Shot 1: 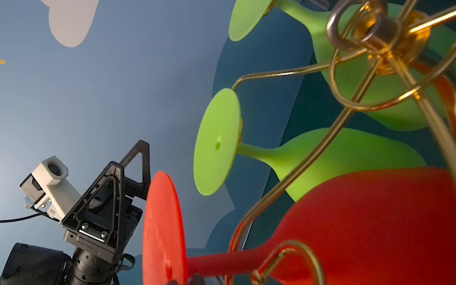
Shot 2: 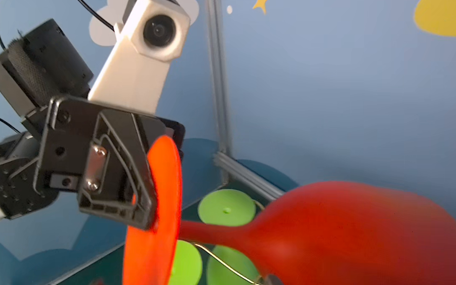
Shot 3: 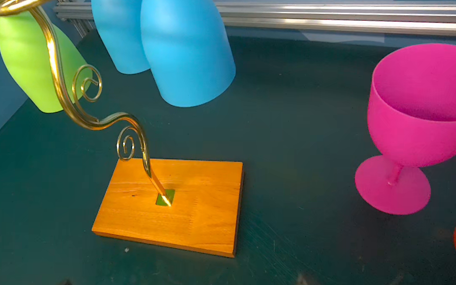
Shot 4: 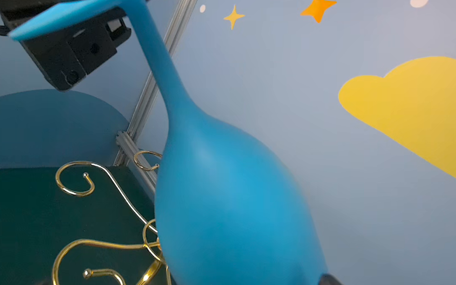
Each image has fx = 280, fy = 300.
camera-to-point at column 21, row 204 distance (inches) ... 22.7
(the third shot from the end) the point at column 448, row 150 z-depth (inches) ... 20.2
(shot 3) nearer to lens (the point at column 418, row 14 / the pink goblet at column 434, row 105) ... pink goblet at column 434, row 105
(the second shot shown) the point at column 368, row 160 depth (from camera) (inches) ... 24.5
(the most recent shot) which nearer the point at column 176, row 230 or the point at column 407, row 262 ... point at column 176, row 230
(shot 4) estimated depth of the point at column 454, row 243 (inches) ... 18.4
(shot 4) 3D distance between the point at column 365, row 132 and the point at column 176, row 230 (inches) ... 19.3
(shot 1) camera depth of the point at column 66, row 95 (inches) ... 22.7
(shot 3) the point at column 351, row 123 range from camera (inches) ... 17.6
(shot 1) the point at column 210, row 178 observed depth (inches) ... 8.1
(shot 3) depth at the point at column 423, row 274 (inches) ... 13.1
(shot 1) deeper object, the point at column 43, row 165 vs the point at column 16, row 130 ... point at column 16, row 130
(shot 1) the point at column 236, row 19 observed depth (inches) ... 9.2
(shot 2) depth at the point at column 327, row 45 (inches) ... 23.3
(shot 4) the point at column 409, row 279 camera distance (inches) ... 19.6
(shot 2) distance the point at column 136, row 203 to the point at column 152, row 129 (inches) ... 1.8
